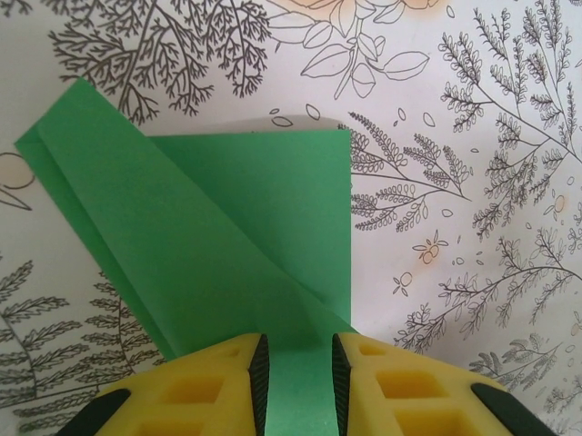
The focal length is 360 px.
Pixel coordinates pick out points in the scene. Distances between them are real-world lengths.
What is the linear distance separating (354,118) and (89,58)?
0.231 ft

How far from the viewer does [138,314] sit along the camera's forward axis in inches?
3.39

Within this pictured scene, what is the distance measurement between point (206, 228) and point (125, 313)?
0.096 ft

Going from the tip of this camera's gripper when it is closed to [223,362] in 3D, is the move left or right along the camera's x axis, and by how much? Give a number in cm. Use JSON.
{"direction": "left", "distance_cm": 1.7}

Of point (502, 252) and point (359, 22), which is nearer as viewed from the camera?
point (359, 22)

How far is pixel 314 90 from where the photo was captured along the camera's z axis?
10.0cm

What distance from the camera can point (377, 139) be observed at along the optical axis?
0.374 feet

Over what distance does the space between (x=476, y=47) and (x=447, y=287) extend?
9.3cm

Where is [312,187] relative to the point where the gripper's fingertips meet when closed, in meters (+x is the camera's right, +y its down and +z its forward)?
(0.003, -0.043, 0.006)

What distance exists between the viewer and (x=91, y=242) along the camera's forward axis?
7.9 cm

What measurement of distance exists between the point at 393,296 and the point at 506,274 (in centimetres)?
7.3

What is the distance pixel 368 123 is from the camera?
11.1 cm

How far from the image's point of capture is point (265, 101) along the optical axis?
0.094 metres

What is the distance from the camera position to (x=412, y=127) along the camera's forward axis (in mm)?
121

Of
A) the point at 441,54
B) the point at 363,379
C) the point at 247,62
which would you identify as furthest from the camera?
the point at 441,54

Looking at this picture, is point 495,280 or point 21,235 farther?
point 495,280

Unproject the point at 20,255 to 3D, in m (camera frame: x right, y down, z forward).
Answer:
(-0.057, 0.008, 0.073)

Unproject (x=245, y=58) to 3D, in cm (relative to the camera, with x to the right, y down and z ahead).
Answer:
(-1.2, -4.1, 8.9)

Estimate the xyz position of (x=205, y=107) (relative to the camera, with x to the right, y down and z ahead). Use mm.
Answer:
(-22, -27, 86)

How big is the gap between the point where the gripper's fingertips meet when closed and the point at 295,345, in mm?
8

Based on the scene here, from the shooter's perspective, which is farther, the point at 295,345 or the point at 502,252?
the point at 502,252

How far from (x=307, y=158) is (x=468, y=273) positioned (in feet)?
0.320

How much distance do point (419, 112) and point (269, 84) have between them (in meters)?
0.057

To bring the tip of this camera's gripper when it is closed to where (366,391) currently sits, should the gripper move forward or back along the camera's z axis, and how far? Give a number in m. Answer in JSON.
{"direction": "back", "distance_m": 0.030}

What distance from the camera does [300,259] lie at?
103 millimetres

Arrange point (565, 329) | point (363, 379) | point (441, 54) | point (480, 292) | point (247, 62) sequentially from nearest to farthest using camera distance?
point (363, 379), point (247, 62), point (441, 54), point (480, 292), point (565, 329)

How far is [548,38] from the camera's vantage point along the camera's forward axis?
0.151 metres
